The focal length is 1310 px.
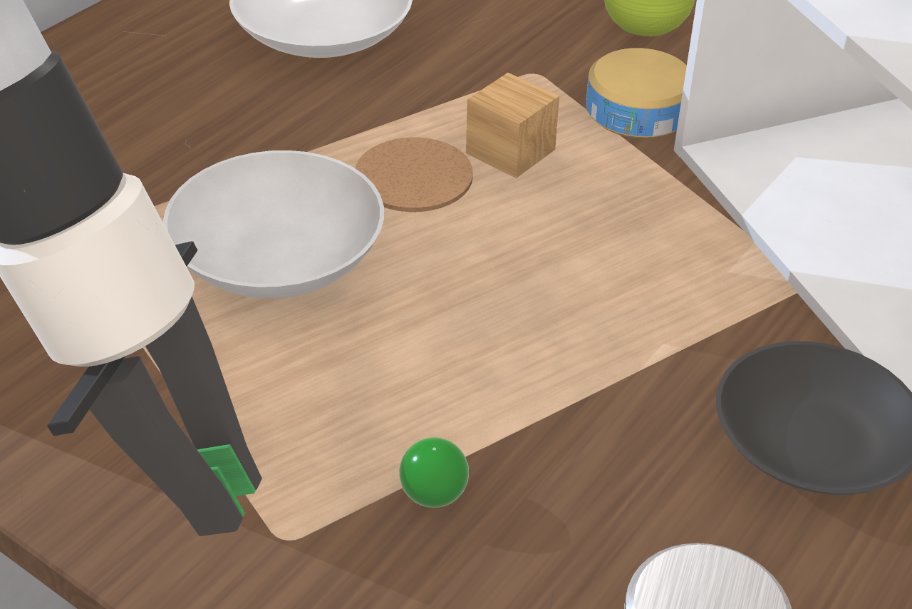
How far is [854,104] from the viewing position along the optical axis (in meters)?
1.048

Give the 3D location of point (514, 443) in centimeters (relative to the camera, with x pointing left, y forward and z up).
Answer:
(-3.5, 79.3, -8.4)

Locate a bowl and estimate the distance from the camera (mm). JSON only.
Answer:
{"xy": [276, 222], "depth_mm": 940}

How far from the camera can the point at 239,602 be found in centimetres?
70.5

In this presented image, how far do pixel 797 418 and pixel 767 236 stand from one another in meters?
0.170

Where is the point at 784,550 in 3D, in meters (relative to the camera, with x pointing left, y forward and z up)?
(-0.184, 0.737, -0.138)

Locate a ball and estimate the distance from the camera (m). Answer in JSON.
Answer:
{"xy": [434, 472], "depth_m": 0.729}

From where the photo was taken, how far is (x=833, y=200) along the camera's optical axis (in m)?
0.960

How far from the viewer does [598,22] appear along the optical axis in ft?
3.820

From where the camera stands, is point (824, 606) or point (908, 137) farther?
point (908, 137)

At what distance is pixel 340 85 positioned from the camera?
108.3 cm

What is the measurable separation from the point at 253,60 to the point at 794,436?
56.7 cm

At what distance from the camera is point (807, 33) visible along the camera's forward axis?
98.0 cm

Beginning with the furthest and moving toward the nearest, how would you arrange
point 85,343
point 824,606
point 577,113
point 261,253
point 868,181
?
point 577,113 → point 868,181 → point 261,253 → point 824,606 → point 85,343

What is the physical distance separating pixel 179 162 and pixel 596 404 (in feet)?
1.276

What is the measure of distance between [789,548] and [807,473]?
0.056 metres

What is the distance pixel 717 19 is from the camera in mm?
940

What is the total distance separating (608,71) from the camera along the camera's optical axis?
3.407 ft

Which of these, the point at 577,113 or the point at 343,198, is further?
the point at 577,113
